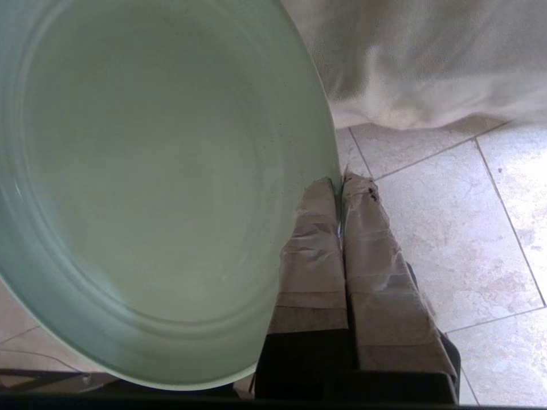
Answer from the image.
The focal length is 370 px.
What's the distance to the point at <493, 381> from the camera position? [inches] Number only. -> 28.0
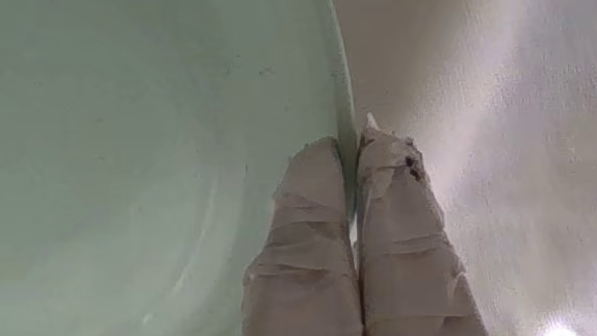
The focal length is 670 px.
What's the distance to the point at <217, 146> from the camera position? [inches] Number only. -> 6.5
